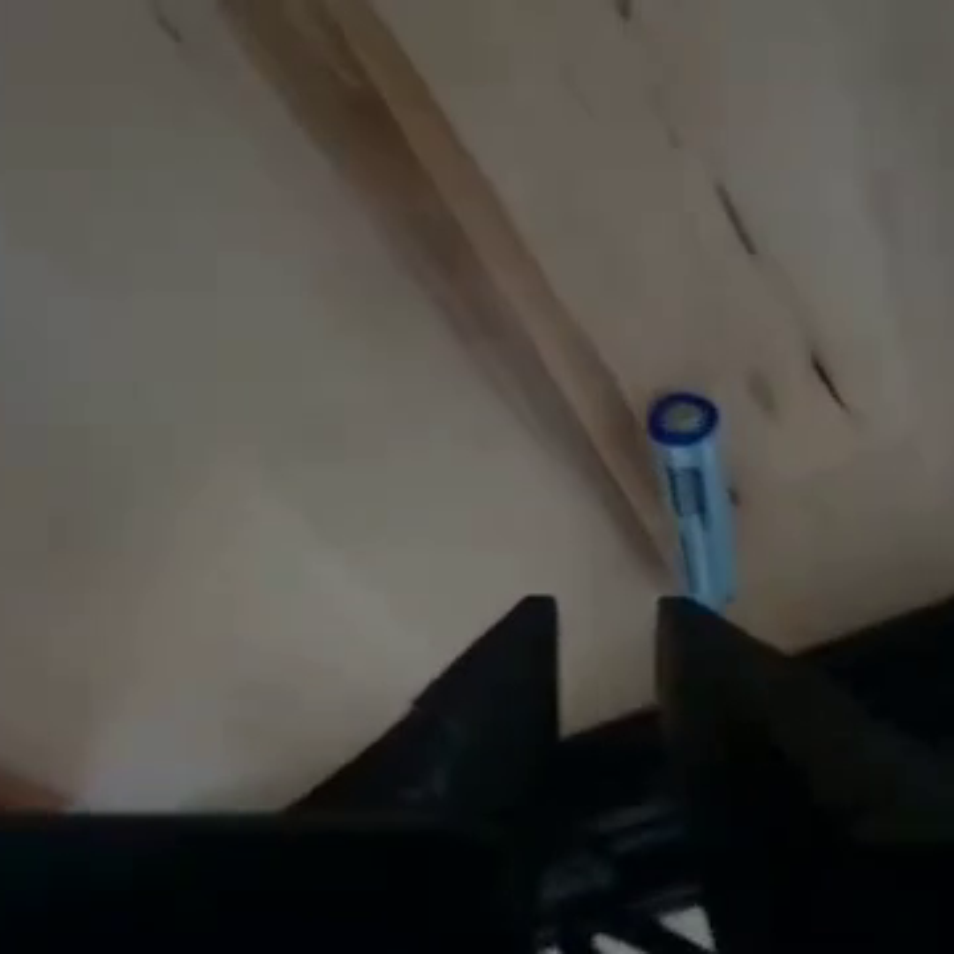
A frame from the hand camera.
the small battery at [682, 412] relative to gripper: 0.5 inches to the right / 0.8 inches up / 1.1 inches forward
